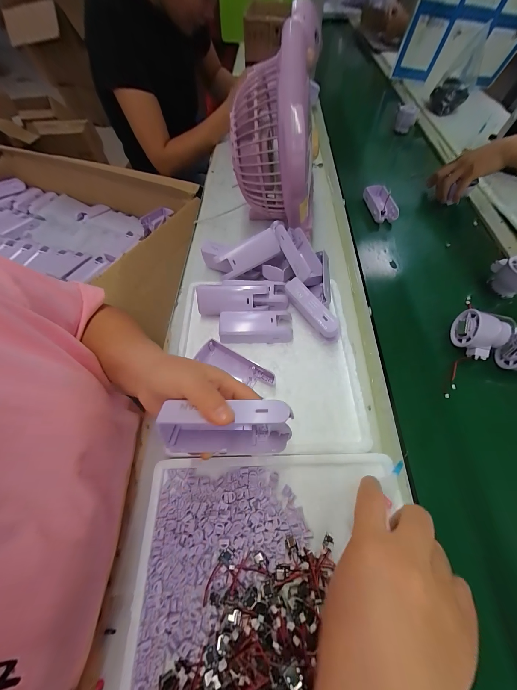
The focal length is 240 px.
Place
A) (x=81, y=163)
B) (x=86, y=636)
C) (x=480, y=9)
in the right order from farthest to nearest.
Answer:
(x=480, y=9) > (x=81, y=163) > (x=86, y=636)

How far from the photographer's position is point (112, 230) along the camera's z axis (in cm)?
68.3

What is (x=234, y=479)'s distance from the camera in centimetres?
27.6

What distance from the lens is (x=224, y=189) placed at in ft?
1.880

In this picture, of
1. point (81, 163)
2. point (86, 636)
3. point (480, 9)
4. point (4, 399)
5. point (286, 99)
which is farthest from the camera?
point (480, 9)

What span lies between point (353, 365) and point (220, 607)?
295 mm

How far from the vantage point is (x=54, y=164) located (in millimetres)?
655

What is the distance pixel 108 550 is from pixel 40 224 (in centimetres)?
85.3

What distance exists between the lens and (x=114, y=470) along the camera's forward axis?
242 mm

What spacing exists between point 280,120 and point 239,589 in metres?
0.540

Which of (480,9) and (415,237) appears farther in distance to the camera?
(480,9)

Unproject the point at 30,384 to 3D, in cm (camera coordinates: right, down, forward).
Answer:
(-18.2, 3.1, 19.3)

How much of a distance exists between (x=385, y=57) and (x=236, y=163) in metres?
1.247

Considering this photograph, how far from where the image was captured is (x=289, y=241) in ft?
1.274

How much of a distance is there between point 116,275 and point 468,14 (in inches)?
56.83

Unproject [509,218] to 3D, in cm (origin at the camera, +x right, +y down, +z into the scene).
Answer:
(53.9, -27.1, 51.9)

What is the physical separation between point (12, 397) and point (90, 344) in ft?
0.363

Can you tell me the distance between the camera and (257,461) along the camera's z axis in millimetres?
280

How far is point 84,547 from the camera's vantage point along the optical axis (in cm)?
18.7

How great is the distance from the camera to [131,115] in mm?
645

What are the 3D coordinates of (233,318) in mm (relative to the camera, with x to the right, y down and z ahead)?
(-40, -41, 378)

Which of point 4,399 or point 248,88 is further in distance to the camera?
point 248,88

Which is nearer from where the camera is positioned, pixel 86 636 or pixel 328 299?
pixel 86 636
